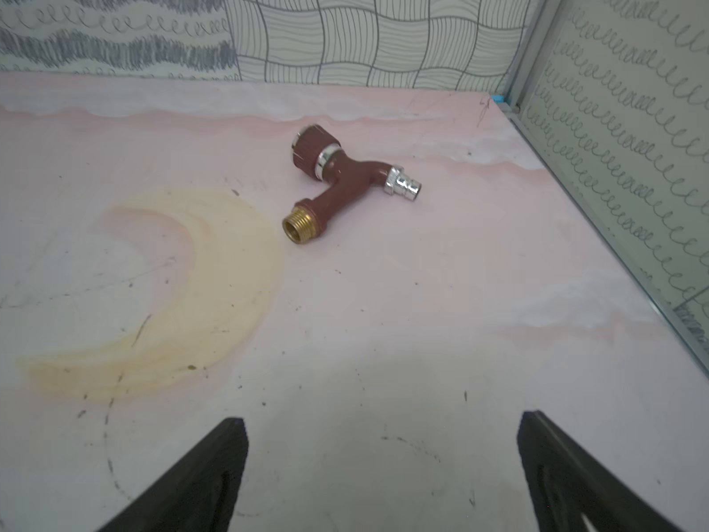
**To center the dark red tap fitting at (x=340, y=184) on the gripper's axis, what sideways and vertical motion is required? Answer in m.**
left: 0.033 m / up: 0.033 m

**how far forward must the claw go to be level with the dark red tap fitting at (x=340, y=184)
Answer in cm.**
approx. 16.9 cm

